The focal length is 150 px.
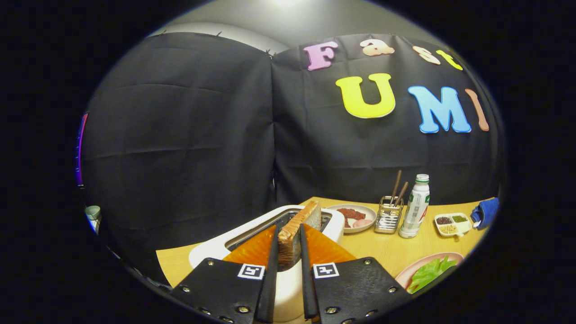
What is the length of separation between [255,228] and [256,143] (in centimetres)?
63.7

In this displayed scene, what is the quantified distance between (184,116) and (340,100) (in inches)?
29.43

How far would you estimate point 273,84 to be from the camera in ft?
2.763

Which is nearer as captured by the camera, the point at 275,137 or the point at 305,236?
the point at 305,236

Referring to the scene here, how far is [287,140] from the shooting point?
81.8 cm

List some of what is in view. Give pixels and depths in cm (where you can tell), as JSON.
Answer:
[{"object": "toaster", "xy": [217, 245], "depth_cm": 10.3}, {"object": "bread slice", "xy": [296, 229], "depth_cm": 12.7}, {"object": "pink tray", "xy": [405, 273]}]

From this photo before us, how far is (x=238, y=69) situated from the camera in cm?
62.4

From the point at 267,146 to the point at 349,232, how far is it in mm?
640

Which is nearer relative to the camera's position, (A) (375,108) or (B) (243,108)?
(A) (375,108)

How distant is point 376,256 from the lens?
8.77 inches

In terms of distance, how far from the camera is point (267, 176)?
80.1 cm

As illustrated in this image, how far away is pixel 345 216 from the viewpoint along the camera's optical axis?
454 millimetres

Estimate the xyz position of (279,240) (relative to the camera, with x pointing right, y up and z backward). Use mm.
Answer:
(-12, -79, -112)

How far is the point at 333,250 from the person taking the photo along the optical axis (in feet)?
0.284

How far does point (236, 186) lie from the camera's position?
25.55 inches

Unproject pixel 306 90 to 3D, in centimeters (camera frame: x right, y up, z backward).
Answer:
(8.4, 49.2, -73.6)

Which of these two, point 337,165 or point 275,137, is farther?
point 275,137

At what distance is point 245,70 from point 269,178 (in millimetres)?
774
